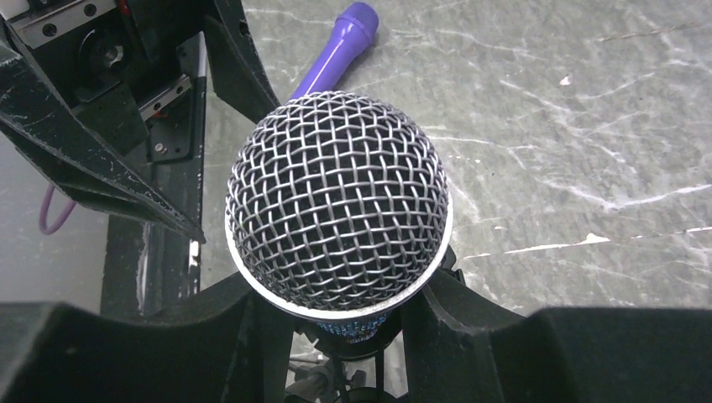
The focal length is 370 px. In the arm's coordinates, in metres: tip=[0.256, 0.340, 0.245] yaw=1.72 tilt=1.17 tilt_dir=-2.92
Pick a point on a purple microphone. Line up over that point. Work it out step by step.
Purple microphone: at (332, 59)
Where the gripper would land: (348, 245)
Offset right in the image ≈ -0.064 m
Offset up in the image ≈ 0.250 m
Image right, in the arm's axes = (cos(yaw), sin(yaw)) = (cos(1.72), sin(1.72)) = (-0.149, 0.989)
Image up, in the arm's axes = (-sin(yaw), cos(yaw)) = (-0.989, -0.149)
Move = offset right * image right + offset up * image up = -0.064 * (-0.149, 0.989) + 0.250 * (-0.989, -0.149) = (-0.238, -0.101) m
New position = tip + move = (0.256, 0.340) + (-0.238, -0.101) = (0.018, 0.239) m
Distance to move = sqrt((-0.238)^2 + (-0.101)^2) = 0.259 m
Already lined up (within 0.02 m)? 0.259 >= 0.02, so no
